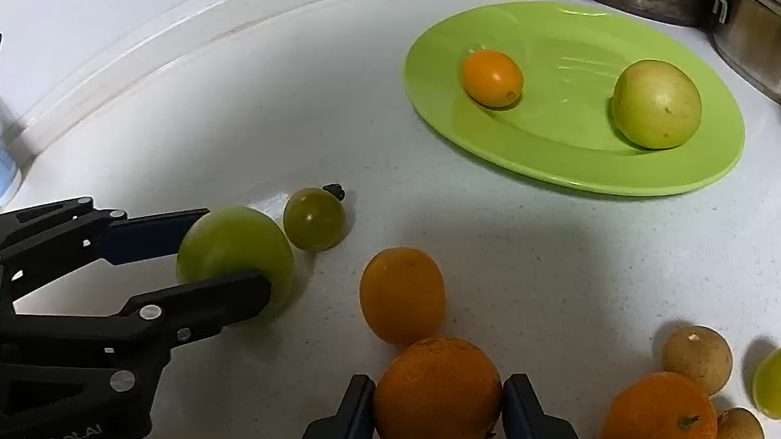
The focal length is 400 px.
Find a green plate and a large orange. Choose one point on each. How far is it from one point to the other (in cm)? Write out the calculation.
Green plate: at (557, 135), depth ≈ 20.1 cm
Large orange: at (438, 397), depth ≈ 10.3 cm
Offset in the image plane ≈ 12.5 cm
Depth offset = 20.1 - 10.3 = 9.8 cm
Straight-line distance = √(offset in the image plane² + depth offset²) = √(12.5² + 9.8²) = 15.9 cm
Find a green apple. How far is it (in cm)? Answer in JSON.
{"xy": [655, 103], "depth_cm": 16.2}
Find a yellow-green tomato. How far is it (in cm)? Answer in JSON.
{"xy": [236, 238], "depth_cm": 13.2}
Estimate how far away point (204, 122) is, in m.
0.254
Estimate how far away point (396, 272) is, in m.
0.139
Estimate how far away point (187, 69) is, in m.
0.317
